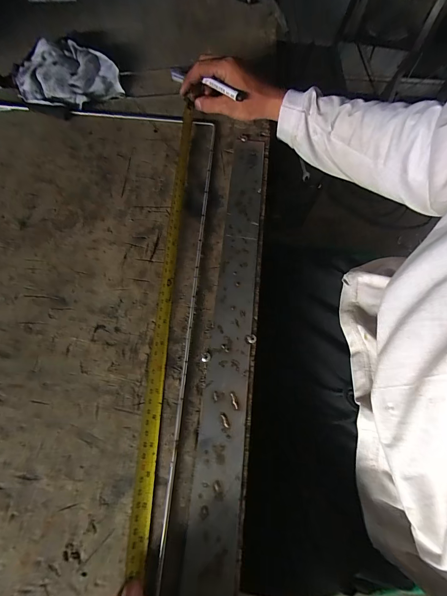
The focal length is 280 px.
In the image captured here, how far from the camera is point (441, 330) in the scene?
0.837 feet

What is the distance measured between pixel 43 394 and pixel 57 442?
5.1 centimetres

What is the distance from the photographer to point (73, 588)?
261 millimetres

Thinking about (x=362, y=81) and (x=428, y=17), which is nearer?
(x=428, y=17)

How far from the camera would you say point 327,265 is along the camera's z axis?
1.392 ft

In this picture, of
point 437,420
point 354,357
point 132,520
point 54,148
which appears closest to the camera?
point 437,420

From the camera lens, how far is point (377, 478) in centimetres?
31.2

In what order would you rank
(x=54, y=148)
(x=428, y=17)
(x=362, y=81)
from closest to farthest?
(x=54, y=148), (x=428, y=17), (x=362, y=81)

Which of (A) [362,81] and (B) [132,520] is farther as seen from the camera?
(A) [362,81]

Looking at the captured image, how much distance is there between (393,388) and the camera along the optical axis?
0.279m

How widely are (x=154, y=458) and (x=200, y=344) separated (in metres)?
0.121

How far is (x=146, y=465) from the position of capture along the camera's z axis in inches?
11.38

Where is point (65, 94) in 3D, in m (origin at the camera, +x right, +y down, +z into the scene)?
(-0.253, -0.325, 0.422)

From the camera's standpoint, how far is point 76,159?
1.303 feet

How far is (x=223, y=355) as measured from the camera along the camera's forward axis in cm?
32.6

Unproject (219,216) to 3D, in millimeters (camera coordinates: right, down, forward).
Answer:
(-7, -113, 382)

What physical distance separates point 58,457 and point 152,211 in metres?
0.302

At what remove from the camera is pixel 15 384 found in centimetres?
30.4

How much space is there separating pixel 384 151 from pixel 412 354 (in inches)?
9.98

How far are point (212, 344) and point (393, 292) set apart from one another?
201 mm

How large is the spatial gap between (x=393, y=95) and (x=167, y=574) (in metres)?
2.152

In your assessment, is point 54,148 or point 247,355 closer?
point 247,355

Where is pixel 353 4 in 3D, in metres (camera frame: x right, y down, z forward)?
(0.535, -1.213, 1.114)
